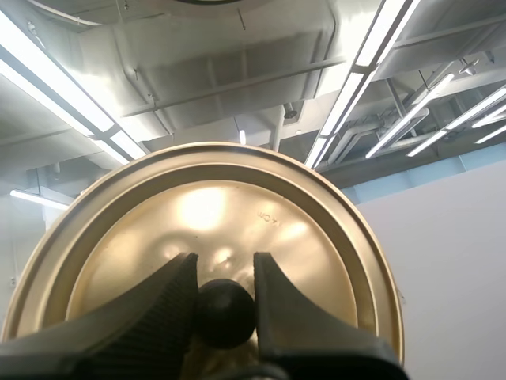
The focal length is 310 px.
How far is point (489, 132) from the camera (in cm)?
554.5
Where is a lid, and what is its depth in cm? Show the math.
Pixel: (224, 202)
Opposite edges: (43, 237), (382, 254)
Size in the image = √((382 − 43)² + (254 − 237)²) = 339 px
Real size ≈ 15.4 cm
Distance from the camera = focal length × real size ÷ size in the image = 310 × 15.4 ÷ 339 = 14.1 cm
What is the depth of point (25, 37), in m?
1.26
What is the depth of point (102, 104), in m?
1.93
